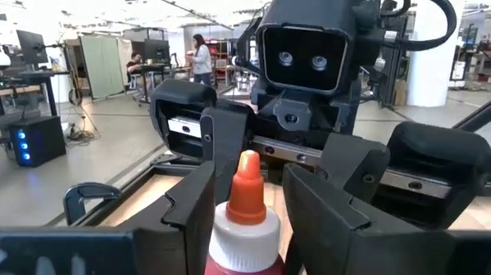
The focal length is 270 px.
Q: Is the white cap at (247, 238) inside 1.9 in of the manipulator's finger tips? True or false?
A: true
